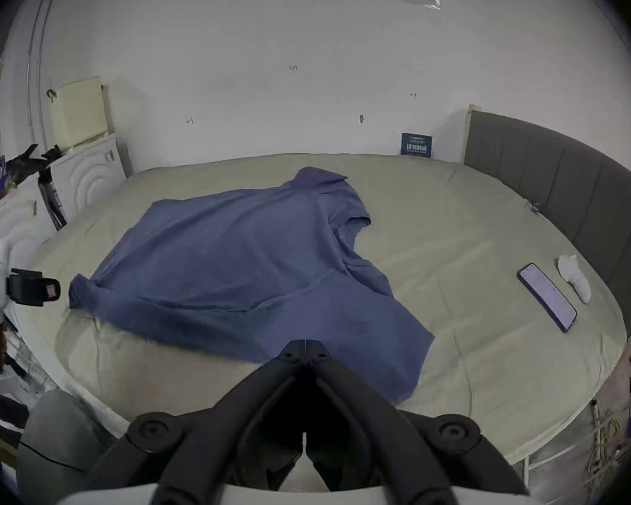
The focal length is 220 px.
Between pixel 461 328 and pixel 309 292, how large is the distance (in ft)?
0.727

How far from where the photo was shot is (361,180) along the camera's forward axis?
67.1cm

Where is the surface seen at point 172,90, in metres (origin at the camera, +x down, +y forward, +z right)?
(-0.955, 0.859, -0.837)

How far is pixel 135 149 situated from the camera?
1.076 metres

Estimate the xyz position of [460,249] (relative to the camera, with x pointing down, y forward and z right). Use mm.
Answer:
(-4, 368, 284)

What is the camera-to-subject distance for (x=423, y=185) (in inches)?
24.72

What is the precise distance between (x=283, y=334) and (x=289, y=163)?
0.815 m

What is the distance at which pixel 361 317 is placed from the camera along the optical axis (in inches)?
10.35

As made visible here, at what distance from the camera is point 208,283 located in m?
0.318

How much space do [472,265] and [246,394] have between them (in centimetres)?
41.2

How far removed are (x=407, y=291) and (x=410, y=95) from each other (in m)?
1.068

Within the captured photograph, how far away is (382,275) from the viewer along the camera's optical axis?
0.312 meters

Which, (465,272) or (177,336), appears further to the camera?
(465,272)

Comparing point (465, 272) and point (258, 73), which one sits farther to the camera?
point (258, 73)

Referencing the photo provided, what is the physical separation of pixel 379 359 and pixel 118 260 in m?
0.529

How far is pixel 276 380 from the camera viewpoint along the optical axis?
0.074 m

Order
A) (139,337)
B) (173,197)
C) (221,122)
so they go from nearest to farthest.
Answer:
1. (139,337)
2. (173,197)
3. (221,122)

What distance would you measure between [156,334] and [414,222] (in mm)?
526

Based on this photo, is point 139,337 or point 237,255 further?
point 237,255

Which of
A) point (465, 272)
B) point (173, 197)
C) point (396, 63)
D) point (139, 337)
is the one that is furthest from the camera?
point (396, 63)

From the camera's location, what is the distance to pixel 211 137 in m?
1.045

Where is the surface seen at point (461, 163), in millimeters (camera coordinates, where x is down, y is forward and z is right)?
(-489, 974, 816)

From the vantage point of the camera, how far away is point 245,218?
18.04 inches
